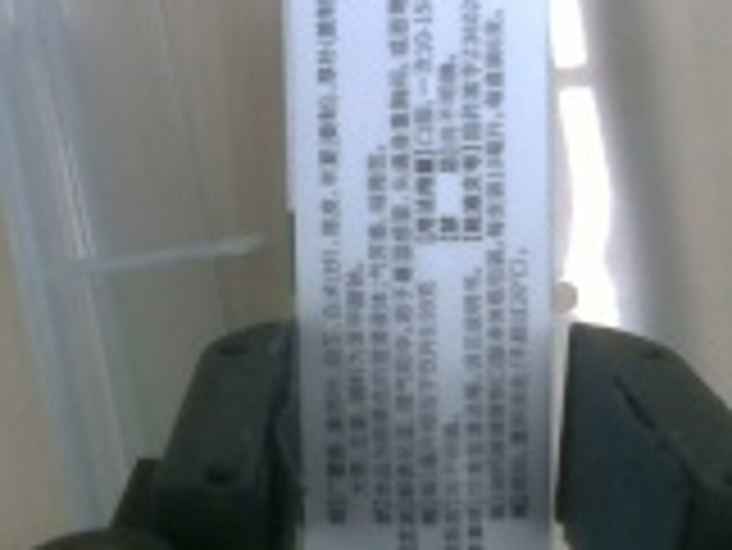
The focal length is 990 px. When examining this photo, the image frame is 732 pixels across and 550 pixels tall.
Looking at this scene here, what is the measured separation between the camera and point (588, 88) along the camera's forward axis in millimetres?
202

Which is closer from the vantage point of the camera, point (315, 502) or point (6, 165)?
point (315, 502)

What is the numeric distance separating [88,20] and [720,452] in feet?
0.517

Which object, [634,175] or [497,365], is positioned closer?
[497,365]

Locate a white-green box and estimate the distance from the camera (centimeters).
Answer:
(425,179), 10.0 centimeters

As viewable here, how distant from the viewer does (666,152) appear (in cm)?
20.4

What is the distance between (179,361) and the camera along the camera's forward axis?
20.3 centimetres

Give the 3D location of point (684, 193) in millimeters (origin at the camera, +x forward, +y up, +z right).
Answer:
(205, 16, 65)

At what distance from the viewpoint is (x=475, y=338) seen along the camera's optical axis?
4.02 inches

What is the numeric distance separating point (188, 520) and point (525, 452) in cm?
4.2

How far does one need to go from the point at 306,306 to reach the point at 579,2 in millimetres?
125

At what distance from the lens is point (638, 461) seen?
8.4 centimetres

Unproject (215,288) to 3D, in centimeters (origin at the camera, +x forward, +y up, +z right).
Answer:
(20.2, -0.3, -3.1)

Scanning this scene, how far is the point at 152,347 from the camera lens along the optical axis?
20.2 cm

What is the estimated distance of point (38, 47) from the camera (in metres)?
0.197

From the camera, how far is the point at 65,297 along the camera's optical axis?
0.201 metres

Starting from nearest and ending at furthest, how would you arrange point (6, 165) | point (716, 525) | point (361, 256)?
1. point (716, 525)
2. point (361, 256)
3. point (6, 165)

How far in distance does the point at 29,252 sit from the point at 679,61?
0.137 m
